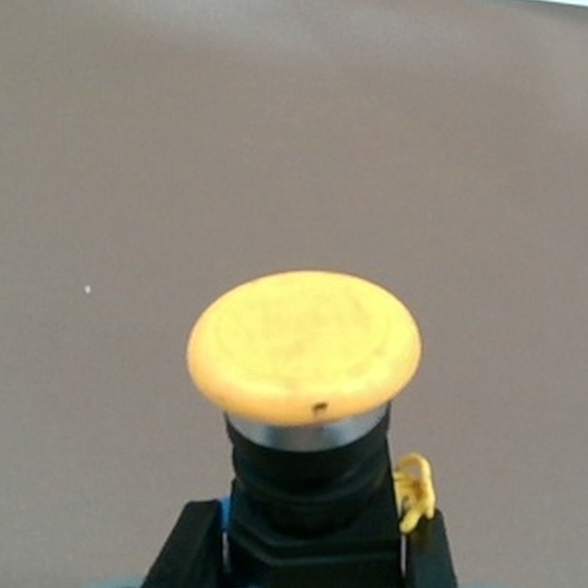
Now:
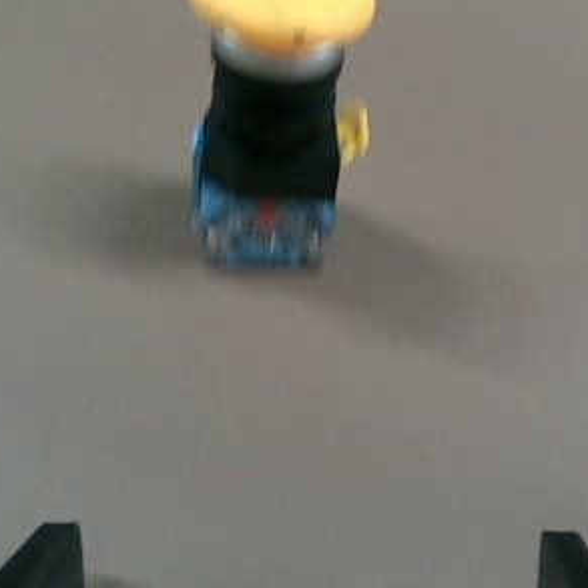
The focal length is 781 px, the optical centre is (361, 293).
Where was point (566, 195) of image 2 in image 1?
out of view
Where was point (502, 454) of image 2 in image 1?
out of view
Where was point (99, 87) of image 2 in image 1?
[80, 544]
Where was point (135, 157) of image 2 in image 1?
out of view
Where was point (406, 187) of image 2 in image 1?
out of view
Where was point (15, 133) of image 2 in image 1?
out of view
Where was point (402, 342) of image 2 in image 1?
out of view
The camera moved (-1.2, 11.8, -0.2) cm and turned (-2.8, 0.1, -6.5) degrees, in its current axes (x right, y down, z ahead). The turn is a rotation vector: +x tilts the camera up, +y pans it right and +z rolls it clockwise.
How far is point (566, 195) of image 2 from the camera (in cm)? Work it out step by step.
In image 1: out of view, so can't triangulate
Estimated depth ≈ 24.3 cm
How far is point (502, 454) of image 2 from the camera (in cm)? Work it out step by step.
In image 1: out of view, so can't triangulate
Estimated depth ≈ 18.2 cm
